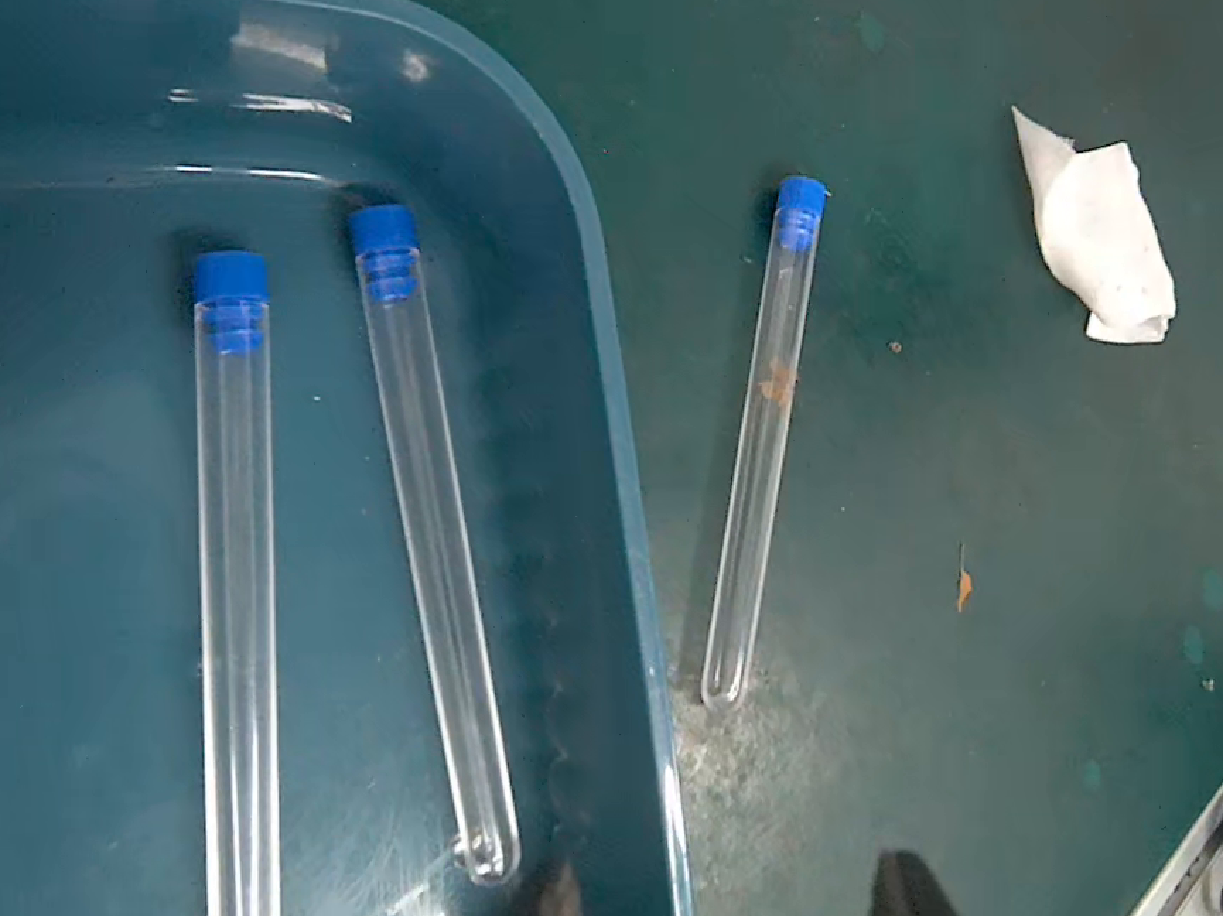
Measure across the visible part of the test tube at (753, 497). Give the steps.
Physical size ~ 15.8 cm
Edges: (720, 705), (804, 177)
Apparent size = sqrt((804 - 720)**2 + (705 - 177)**2) = 535 px
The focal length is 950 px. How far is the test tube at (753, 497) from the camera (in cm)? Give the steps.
Distance from the camera = focal length * physical size / apparent size = 950 * 15.8 / 535 = 28.1 cm
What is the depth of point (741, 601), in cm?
29.2
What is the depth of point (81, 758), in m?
0.198
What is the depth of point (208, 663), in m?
0.212
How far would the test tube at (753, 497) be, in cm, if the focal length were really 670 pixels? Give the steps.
Distance from the camera = focal length * physical size / apparent size = 670 * 15.8 / 535 = 19.8 cm
